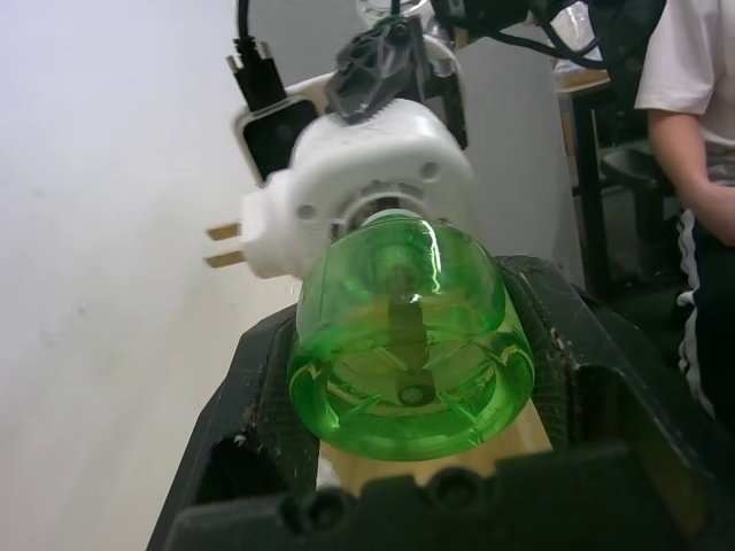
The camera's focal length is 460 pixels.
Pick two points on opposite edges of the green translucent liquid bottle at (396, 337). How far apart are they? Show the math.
Actual span ≈ 4.5 cm
Endpoints: (354, 232), (443, 455)
Span in the image = √((443 - 354)² + (455 - 232)²) = 240 px
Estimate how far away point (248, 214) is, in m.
0.134
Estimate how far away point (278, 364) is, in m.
0.078
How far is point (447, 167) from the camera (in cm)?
11.2
